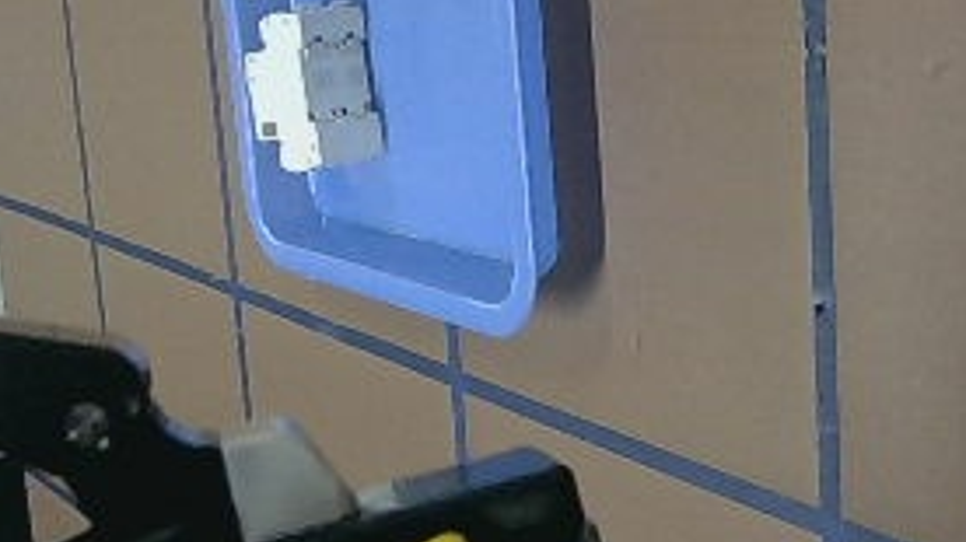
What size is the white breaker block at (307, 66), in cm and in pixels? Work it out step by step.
True size ≈ 7.4 cm
Edges: (298, 7), (324, 166)
Size in pixels = √((324 − 298)² + (166 − 7)²) = 161 px
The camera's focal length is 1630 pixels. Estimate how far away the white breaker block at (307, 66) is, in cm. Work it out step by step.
Distance = focal length × true size / size in pixels = 1630 × 7.4 / 161 = 74.9 cm
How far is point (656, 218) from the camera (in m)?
0.599
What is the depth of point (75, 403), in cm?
21.4
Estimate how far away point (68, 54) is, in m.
1.095
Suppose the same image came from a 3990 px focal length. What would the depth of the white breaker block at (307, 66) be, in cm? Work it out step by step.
Distance = focal length × true size / size in pixels = 3990 × 7.4 / 161 = 183.4 cm
